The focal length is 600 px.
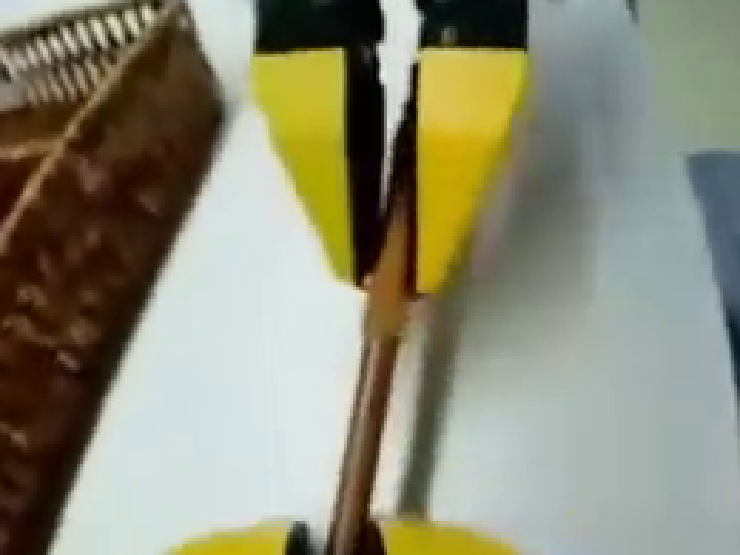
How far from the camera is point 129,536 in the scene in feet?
0.43

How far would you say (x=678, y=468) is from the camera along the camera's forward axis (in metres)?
0.12

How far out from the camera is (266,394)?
0.15 metres

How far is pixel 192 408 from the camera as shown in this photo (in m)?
0.15

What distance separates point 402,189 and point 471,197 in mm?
17

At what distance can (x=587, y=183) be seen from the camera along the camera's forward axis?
18.2 centimetres

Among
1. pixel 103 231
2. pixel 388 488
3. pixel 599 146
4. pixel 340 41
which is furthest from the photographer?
pixel 599 146

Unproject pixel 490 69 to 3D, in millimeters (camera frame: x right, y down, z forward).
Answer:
(22, -36, 101)

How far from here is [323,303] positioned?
0.557ft

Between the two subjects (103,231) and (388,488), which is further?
(103,231)

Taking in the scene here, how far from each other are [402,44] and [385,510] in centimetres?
19.3

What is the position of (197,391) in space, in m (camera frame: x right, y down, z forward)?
(-0.046, 0.031, 0.157)

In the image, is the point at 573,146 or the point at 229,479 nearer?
the point at 229,479

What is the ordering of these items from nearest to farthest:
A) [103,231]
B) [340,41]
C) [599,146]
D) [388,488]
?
[340,41], [388,488], [103,231], [599,146]

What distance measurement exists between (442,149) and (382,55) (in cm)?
15.7

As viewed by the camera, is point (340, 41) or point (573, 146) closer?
point (340, 41)

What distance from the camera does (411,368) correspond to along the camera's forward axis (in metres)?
0.15

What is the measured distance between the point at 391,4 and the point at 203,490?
238 mm

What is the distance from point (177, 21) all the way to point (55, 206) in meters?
0.09

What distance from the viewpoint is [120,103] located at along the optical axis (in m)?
0.17

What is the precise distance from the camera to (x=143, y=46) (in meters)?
0.18

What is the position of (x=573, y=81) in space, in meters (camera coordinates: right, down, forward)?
(0.080, -0.075, 0.216)

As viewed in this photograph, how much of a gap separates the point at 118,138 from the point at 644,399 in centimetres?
16.6
